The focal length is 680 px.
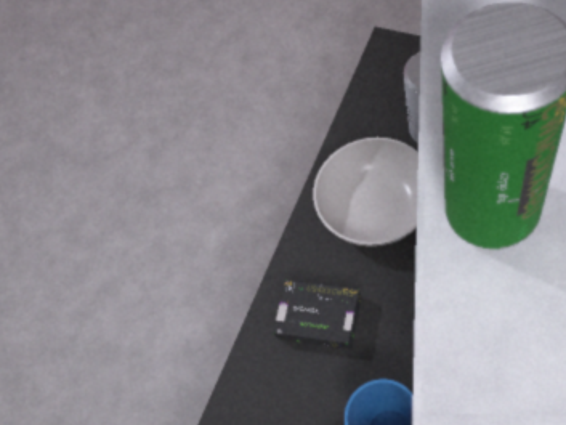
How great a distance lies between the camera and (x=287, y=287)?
813 millimetres

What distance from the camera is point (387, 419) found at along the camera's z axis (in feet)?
2.422

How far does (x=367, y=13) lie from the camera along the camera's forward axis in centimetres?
200.7

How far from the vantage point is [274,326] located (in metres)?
0.794

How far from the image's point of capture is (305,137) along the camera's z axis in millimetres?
1858

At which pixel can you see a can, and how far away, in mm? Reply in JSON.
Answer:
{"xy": [504, 119], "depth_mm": 253}

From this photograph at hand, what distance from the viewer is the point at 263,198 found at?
179.9 centimetres

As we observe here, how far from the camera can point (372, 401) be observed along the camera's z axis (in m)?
0.711
